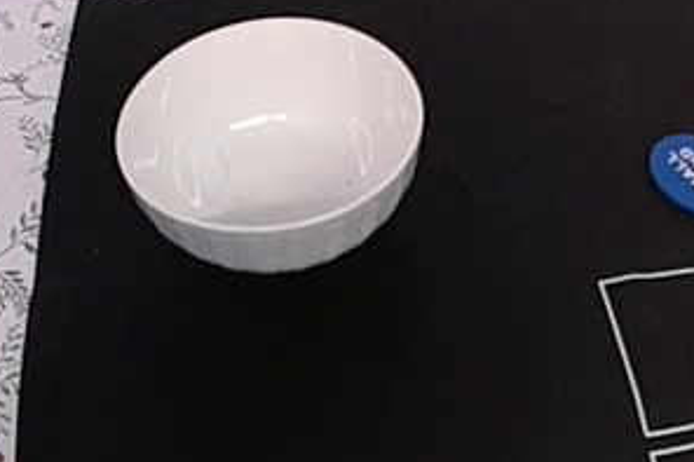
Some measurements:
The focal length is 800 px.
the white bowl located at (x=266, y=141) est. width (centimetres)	11.8
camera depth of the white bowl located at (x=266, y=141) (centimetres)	34.5
